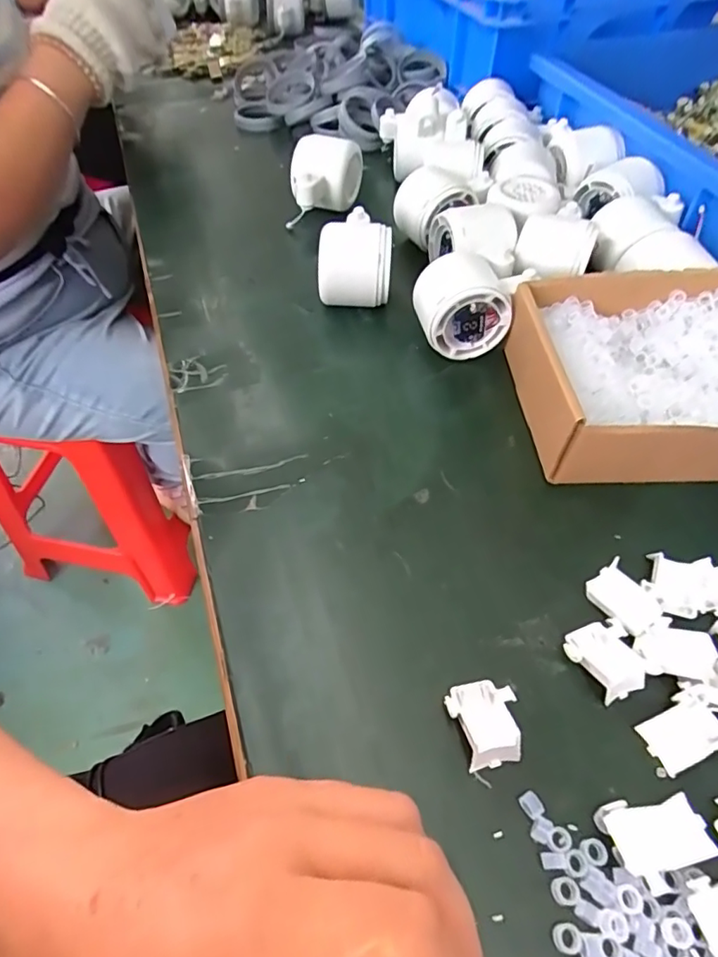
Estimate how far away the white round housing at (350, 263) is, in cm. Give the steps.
Edges: (356, 206), (356, 307)
True size ≈ 7.9 cm
Size in the image = 307 - 206 = 101 px
Focal length ≈ 550 px
Depth = focal length * true size / size in the image = 550 * 7.9 / 101 = 43.0 cm
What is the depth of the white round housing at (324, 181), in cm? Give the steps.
Edges: (356, 143), (287, 227)
True size ≈ 9.9 cm
Size in the image = sqrt((356 - 287)^2 + (227 - 143)^2) = 109 px
Depth = focal length * true size / size in the image = 550 * 9.9 / 109 = 50.0 cm
